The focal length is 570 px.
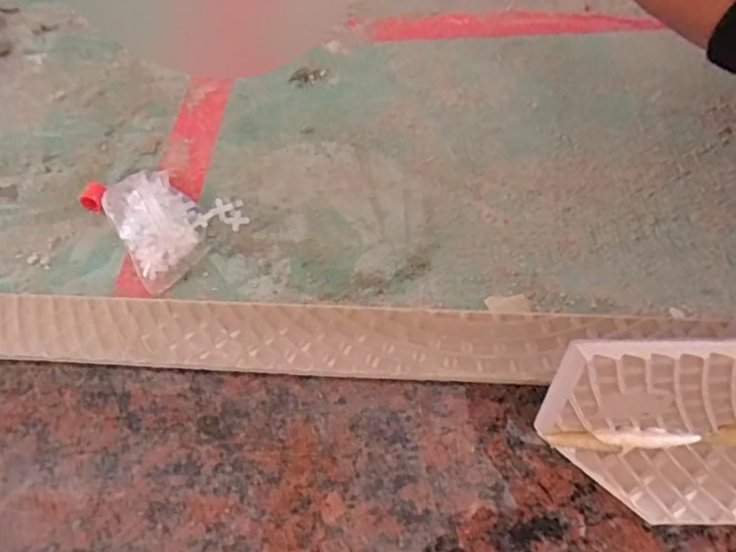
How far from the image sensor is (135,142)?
1.674ft

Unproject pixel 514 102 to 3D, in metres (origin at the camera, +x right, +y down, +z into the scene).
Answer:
(0.130, -0.154, 0.506)

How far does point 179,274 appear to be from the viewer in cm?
41.8

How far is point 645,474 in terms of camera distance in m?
0.300

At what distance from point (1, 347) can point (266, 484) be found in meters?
0.202

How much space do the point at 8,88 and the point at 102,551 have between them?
48.5 centimetres

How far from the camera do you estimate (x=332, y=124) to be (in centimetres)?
50.7

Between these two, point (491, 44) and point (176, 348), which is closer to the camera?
point (176, 348)

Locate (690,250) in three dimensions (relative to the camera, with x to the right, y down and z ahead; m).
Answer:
(0.229, -0.018, 0.405)

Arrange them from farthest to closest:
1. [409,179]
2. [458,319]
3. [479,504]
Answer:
[409,179] > [458,319] > [479,504]

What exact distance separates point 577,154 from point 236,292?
29.2cm

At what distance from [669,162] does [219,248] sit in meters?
0.360

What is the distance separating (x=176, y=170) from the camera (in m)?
0.484

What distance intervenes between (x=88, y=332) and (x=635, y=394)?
1.059 feet

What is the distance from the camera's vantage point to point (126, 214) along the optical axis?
0.434m

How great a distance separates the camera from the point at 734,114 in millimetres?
474

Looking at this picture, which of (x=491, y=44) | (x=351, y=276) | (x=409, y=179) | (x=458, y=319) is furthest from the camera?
(x=491, y=44)

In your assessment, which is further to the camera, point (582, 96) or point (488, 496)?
point (582, 96)

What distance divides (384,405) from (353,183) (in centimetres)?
20.4

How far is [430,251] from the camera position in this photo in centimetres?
41.8

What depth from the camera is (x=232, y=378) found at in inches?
13.95

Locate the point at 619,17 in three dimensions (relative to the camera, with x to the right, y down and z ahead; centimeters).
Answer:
(24.9, -25.7, 56.5)

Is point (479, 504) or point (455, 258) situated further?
point (455, 258)
